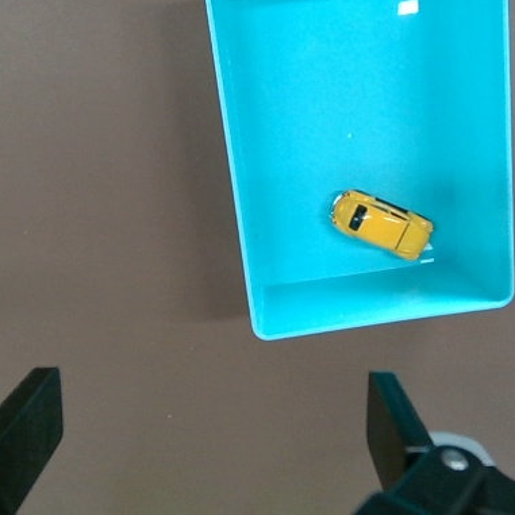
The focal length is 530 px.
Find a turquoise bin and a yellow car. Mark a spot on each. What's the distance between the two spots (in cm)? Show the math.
Turquoise bin: pixel (362, 56), depth ≈ 52.1 cm
Yellow car: pixel (368, 218), depth ≈ 52.2 cm
Gap in the image plane ≈ 16.2 cm
Depth gap = 52.2 - 52.1 = 0.1 cm
Distance = sqrt(gap in the image plane^2 + depth gap^2) = sqrt(16.2^2 + 0.1^2) = 16.2 cm
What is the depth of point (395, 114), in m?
0.534
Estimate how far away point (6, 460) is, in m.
0.117
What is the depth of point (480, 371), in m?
0.596
